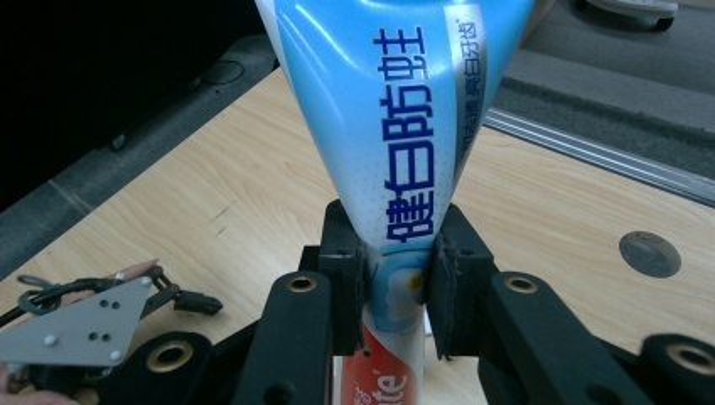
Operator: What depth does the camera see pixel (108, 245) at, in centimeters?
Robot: 42.2cm
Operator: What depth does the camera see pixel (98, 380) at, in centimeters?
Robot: 25.6cm
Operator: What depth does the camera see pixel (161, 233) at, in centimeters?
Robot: 42.3cm
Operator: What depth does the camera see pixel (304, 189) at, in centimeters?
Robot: 43.7cm
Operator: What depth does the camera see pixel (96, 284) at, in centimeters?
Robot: 25.6cm
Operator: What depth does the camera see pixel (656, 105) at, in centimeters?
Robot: 123.1cm
